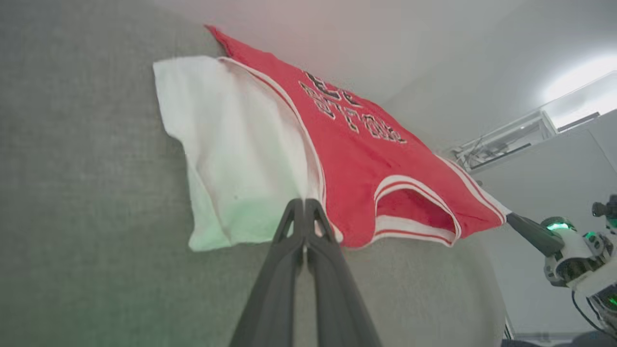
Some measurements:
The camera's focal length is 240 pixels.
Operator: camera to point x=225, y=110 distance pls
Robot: 7 inches
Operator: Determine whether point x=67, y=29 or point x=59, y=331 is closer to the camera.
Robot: point x=59, y=331
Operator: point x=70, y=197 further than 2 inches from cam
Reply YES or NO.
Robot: YES
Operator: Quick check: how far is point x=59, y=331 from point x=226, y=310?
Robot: 3 inches
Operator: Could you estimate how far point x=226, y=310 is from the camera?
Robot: 5 inches
